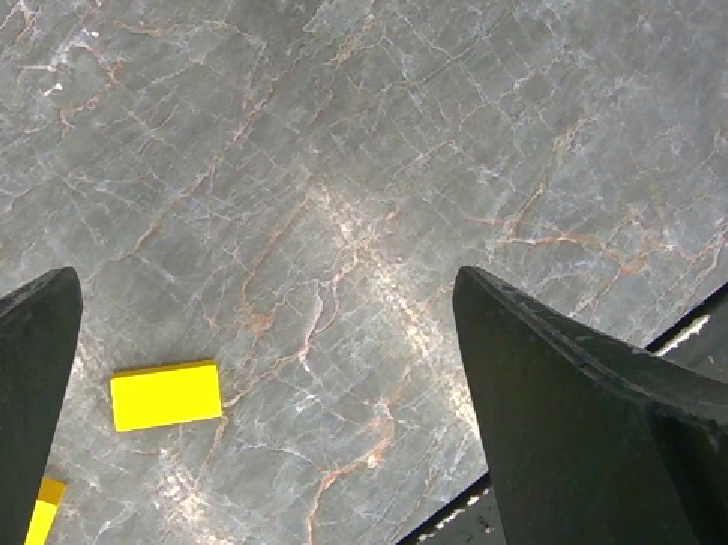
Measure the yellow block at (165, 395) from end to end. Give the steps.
Physical span ≈ 4.9 cm
Endpoints: (113, 403), (217, 388)
Span in pixels = √((217 − 113)² + (403 − 388)²) = 105 px
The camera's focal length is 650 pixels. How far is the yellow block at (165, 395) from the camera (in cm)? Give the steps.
Depth = focal length × physical span ÷ span in pixels = 650 × 4.9 ÷ 105 = 30.3 cm
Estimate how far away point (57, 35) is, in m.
0.316
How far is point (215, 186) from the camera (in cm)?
32.5
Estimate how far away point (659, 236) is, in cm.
36.0
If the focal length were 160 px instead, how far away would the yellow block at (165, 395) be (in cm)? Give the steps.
Depth = focal length × physical span ÷ span in pixels = 160 × 4.9 ÷ 105 = 7.5 cm
